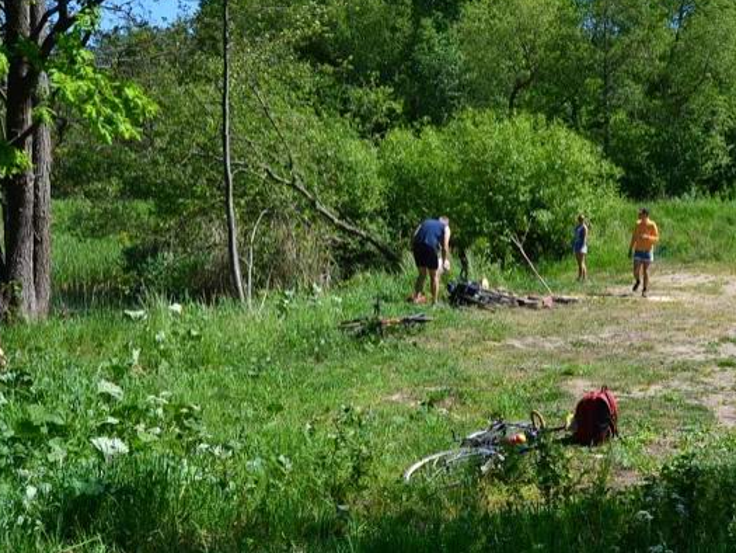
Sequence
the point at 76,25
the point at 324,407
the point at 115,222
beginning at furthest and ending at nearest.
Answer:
1. the point at 115,222
2. the point at 76,25
3. the point at 324,407

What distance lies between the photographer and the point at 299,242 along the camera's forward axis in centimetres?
2036

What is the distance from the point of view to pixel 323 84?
2415 cm

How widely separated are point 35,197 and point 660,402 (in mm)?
9194

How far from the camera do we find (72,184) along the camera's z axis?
2296 cm

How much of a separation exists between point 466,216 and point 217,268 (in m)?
6.09

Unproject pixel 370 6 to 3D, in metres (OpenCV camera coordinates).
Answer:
(0.16, -13.55, 47.01)

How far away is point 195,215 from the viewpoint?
819 inches

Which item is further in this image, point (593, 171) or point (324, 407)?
point (593, 171)

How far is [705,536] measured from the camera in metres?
4.60

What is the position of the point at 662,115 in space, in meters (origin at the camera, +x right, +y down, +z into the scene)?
(12.47, -6.81, 38.80)

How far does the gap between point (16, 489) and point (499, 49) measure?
37.3m

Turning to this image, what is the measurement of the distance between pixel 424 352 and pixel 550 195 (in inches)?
459

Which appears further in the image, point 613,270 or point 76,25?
point 613,270

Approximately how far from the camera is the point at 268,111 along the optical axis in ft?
65.1

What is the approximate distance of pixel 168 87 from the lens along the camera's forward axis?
64.9 feet

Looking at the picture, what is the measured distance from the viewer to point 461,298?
16.3 meters

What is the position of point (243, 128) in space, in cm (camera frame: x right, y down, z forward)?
(-261, -312, 1996)

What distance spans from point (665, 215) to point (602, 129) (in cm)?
1313

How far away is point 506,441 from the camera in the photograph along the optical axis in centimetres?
711

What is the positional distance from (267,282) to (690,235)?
1261 centimetres

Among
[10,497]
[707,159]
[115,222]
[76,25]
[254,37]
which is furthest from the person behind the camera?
[707,159]

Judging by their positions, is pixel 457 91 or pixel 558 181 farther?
pixel 457 91
